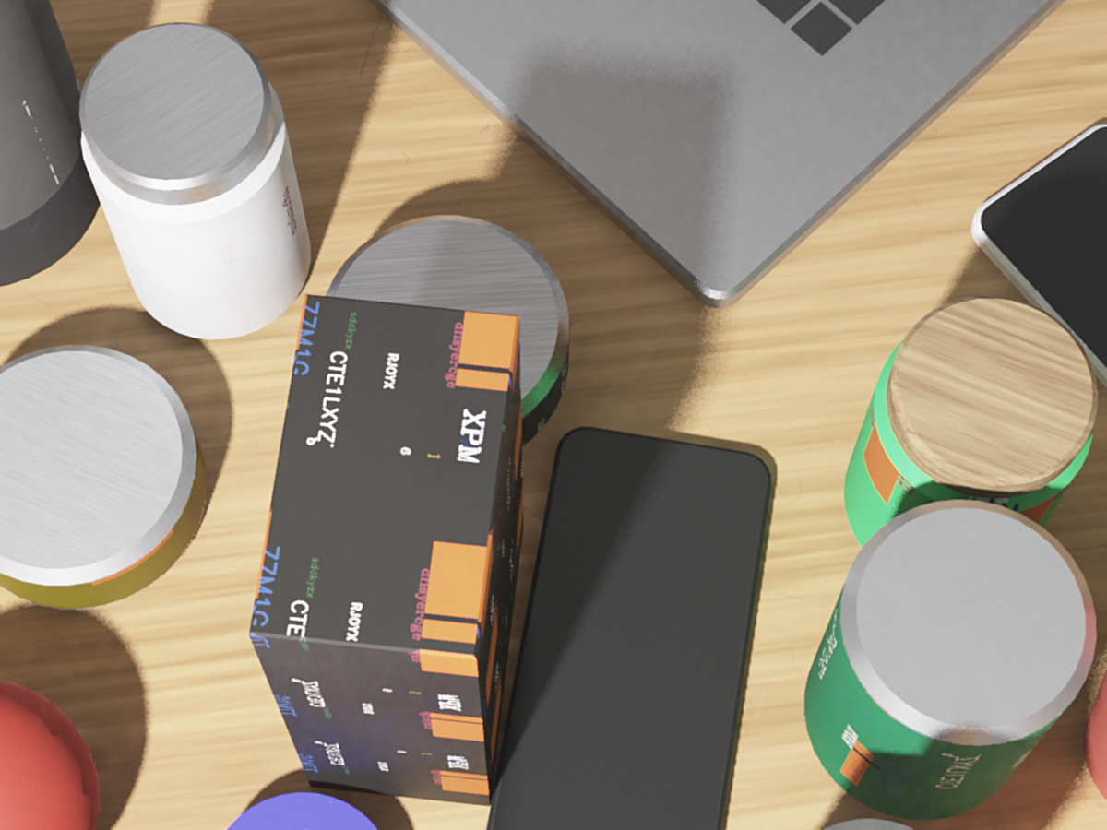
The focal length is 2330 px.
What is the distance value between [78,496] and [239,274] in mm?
90

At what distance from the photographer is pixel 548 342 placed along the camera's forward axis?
0.782 m

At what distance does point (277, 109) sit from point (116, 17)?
155 millimetres

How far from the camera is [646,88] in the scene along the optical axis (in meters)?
0.845

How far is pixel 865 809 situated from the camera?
2.491ft

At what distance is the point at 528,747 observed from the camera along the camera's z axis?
758 mm

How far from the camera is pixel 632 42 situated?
852mm

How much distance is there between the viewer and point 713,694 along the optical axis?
765 mm

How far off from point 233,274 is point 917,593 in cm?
25.3

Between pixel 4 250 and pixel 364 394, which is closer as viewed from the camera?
pixel 364 394

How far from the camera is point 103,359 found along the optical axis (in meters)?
0.779

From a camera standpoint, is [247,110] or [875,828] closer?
[875,828]

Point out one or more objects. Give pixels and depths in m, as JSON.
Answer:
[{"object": "box", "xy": [395, 547], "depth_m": 0.606}]

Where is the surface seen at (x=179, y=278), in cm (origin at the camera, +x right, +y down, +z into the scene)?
(-12.4, -4.5, 76.9)

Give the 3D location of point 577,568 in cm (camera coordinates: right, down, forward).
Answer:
(0.8, 5.2, 78.1)

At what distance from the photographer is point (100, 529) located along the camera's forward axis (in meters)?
0.757

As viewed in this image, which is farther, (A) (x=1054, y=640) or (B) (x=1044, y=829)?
(B) (x=1044, y=829)

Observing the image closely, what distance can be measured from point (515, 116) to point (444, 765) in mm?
252
